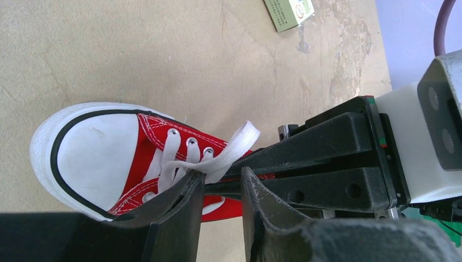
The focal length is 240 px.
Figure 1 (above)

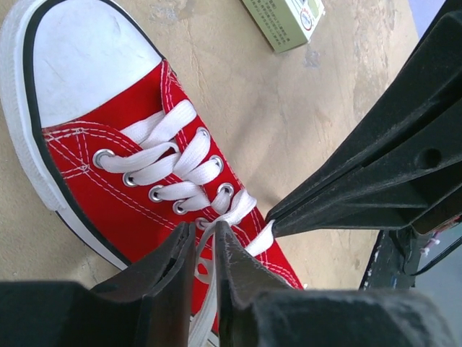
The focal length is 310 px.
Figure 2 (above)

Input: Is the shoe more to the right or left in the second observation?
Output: left
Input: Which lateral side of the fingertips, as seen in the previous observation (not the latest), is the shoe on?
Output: left
